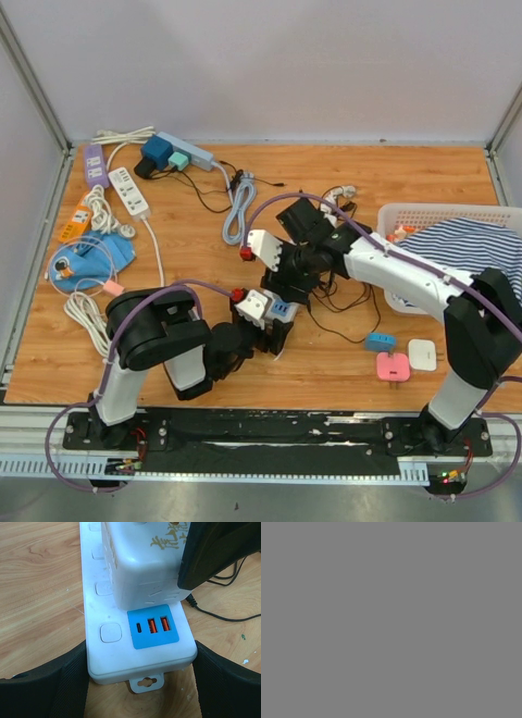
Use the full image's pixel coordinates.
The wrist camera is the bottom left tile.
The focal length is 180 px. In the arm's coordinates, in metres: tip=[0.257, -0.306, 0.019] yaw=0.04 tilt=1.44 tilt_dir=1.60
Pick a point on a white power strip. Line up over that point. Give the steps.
White power strip: pixel (141, 661)
Going straight down, the gripper lands at: (145, 643)
Error right in the picture ≈ -0.004 m
Error up in the picture ≈ -0.024 m
Picture right, in the arm's axes = (cos(yaw), sin(yaw)) = (cos(0.04), sin(0.04)) = (0.999, 0.040)
Picture up, in the arm's axes = (-sin(yaw), cos(yaw)) = (-0.040, 0.999)
Move = error right · picture right + error up · picture up = -0.004 · (0.999, 0.040) + (-0.024) · (-0.040, 0.999) = (-0.003, -0.024) m
Goal = tip + move = (0.257, -0.306) + (-0.003, -0.024) = (0.254, -0.330) m
Length of the move = √((-0.003)² + (-0.024)²) = 0.024 m
Lined up before moving (within 0.02 m)? 0.024 ≥ 0.02, so no
